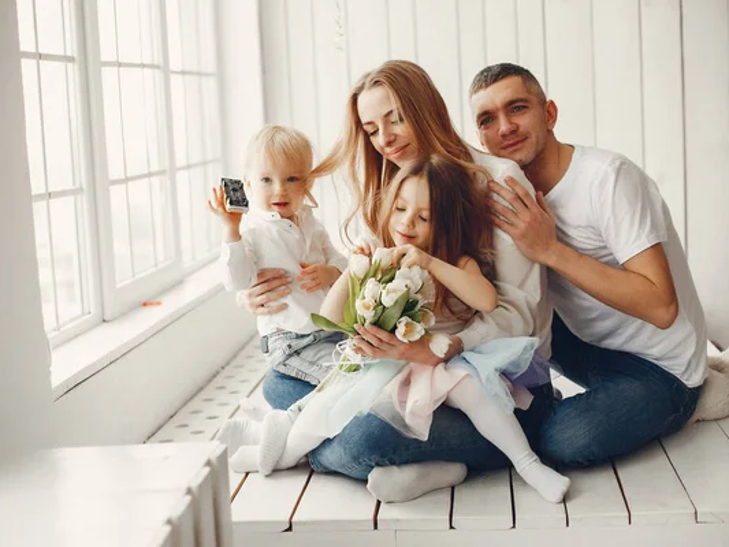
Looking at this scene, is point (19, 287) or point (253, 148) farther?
point (253, 148)

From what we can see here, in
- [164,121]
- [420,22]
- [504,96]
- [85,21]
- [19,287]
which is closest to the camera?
[19,287]

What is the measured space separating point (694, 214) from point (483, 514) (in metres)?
3.03

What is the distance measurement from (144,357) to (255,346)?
1.46 metres

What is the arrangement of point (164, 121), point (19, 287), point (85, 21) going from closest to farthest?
point (19, 287) < point (85, 21) < point (164, 121)

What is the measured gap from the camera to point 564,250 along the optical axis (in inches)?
111

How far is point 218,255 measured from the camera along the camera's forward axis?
528cm

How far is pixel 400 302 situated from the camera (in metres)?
2.62

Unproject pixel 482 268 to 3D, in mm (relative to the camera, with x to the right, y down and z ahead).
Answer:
(314, -13, 2883)

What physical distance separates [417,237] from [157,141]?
6.50ft

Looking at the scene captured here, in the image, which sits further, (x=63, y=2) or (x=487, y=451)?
(x=63, y=2)

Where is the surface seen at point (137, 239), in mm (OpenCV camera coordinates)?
(-881, -130, 4195)

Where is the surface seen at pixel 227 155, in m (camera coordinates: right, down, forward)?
(-0.70, -0.61, 5.53)

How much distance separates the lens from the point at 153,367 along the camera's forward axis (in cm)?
370

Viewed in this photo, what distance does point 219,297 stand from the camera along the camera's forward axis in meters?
4.66

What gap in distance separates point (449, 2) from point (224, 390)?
2305 millimetres

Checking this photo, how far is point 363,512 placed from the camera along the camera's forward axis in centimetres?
264

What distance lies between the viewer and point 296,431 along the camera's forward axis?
2.85m

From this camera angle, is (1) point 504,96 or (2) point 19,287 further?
(1) point 504,96

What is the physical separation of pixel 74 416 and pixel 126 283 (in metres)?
1.02

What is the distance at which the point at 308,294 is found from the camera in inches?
131

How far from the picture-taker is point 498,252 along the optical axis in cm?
287

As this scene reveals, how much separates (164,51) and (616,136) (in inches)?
86.6
